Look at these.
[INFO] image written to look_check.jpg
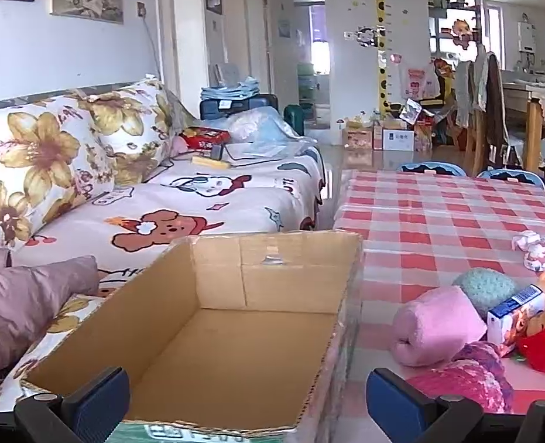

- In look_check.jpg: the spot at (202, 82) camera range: 3.08 metres.
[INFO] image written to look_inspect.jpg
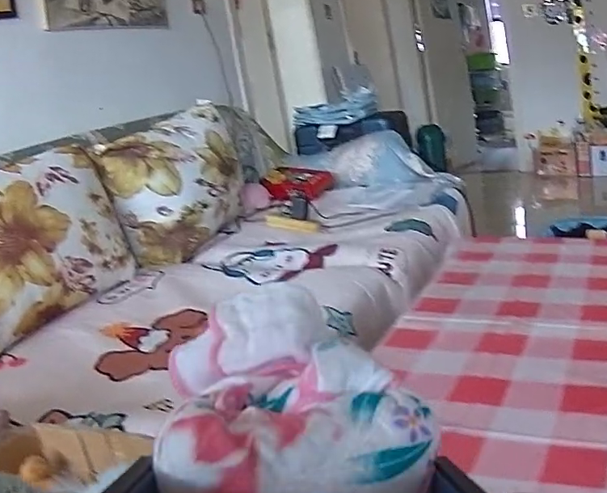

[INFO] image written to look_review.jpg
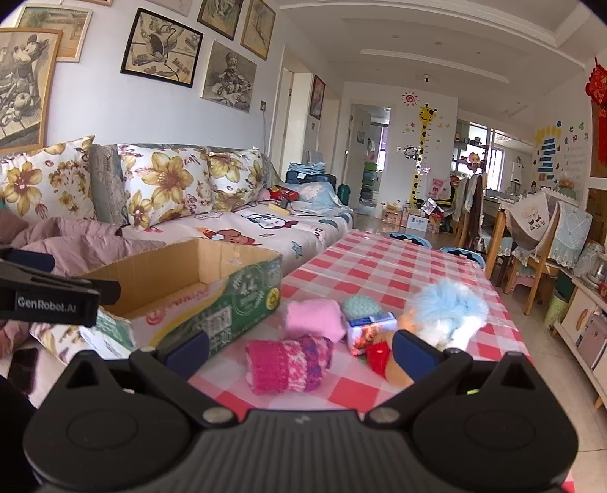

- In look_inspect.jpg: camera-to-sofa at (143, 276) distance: 1.33 metres.
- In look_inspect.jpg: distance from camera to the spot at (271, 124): 3.05 metres.
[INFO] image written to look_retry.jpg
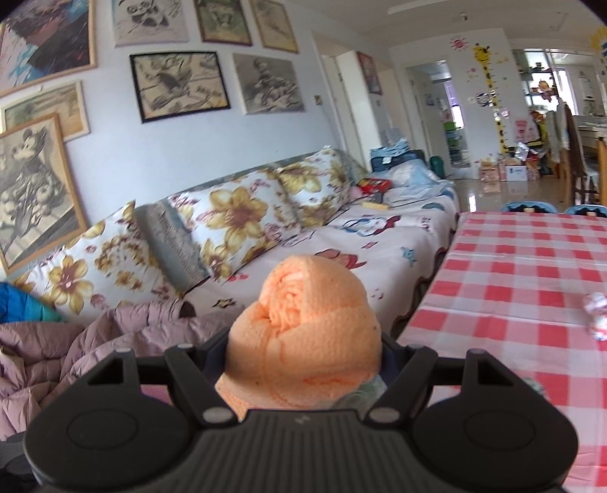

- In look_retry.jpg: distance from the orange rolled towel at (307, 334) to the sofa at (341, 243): 1.05 metres.
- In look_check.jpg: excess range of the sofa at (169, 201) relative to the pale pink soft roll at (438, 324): 0.90 metres.
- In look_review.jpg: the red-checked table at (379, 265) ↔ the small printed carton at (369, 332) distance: 0.44 metres.
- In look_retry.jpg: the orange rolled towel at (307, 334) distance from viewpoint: 0.10 metres.
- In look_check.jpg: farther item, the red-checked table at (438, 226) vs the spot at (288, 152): The spot at (288, 152).
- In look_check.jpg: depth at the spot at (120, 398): 0.12 metres.
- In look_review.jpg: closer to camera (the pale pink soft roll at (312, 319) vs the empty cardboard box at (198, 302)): The empty cardboard box.
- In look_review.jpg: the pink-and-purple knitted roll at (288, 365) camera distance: 0.28 metres.
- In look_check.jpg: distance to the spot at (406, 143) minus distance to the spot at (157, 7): 1.86 metres.
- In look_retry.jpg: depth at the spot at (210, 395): 0.06 metres.
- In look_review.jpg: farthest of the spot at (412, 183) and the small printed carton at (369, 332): The spot at (412, 183).
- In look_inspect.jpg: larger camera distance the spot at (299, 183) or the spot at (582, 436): The spot at (299, 183).
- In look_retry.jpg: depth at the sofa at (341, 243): 1.13 metres.
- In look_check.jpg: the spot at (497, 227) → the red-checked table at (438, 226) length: 0.11 metres.
